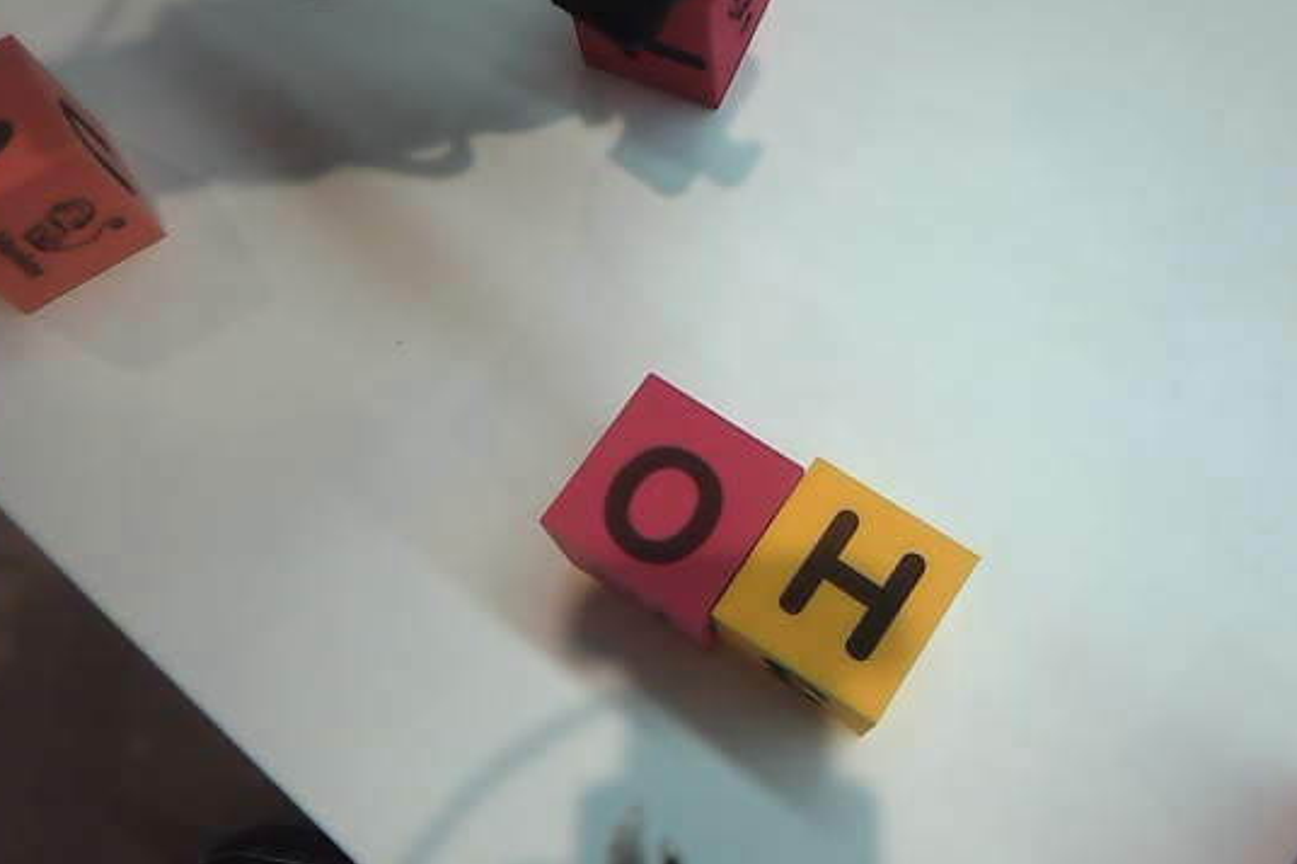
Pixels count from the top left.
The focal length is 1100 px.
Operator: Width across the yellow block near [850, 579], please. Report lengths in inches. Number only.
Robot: 1.9
